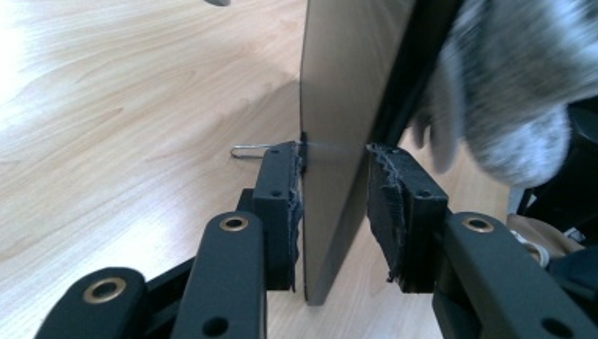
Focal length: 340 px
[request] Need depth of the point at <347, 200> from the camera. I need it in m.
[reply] 0.161 m
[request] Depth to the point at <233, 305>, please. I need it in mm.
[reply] 53 mm
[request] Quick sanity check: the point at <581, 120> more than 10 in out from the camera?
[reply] yes
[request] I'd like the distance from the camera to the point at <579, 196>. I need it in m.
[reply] 0.521 m
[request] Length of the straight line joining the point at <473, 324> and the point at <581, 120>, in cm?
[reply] 54.2 cm
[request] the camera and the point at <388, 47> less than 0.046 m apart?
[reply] no
